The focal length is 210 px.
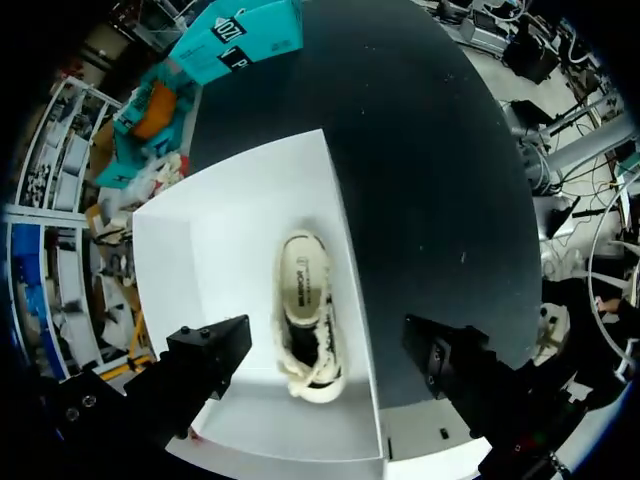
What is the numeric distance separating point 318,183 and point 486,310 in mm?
348

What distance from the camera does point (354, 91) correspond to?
307 mm

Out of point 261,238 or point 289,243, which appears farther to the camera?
point 261,238

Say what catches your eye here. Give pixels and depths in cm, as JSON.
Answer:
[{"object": "shoe", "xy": [306, 321], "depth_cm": 22.7}, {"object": "box floor", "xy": [225, 260], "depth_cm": 33.0}]

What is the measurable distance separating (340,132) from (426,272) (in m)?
0.26

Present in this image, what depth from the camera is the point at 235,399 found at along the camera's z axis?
0.32m

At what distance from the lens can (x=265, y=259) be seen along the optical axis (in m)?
0.32

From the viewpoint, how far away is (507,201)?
0.880ft

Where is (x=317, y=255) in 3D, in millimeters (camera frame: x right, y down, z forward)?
(-16, 10, 281)

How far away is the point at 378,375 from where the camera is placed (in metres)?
0.29

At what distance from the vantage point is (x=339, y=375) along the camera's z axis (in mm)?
258

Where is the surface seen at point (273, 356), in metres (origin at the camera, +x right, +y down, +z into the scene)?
(-0.095, 0.185, 0.316)

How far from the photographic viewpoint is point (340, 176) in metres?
0.31

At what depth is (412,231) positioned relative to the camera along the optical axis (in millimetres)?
292

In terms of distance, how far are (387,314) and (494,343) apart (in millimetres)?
228

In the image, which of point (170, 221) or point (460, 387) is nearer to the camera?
point (460, 387)

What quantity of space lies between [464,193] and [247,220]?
355mm
